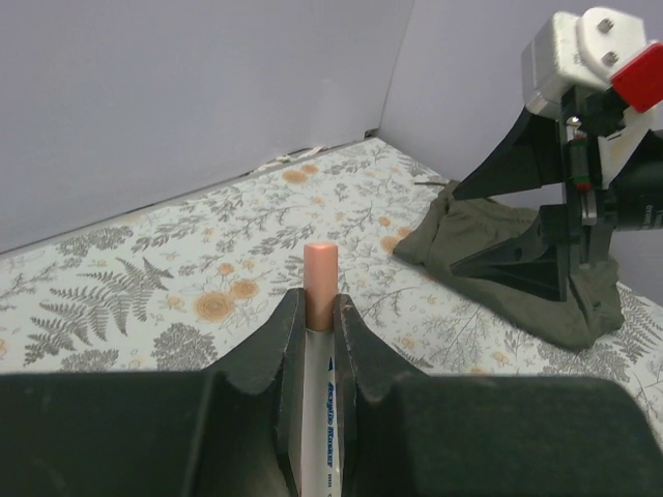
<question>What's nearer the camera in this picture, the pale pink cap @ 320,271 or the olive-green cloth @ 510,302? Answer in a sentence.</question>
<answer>The pale pink cap is closer to the camera.</answer>
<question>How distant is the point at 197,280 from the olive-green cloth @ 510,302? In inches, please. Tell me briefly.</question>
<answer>Around 14.7 inches.</answer>
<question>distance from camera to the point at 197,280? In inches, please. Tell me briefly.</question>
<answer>About 18.0 inches.</answer>
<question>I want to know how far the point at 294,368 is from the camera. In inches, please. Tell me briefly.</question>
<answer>Roughly 3.5 inches from the viewpoint.</answer>
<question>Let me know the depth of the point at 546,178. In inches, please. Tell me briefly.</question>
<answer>11.8 inches from the camera.</answer>
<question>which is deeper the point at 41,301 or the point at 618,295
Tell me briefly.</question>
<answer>the point at 618,295</answer>
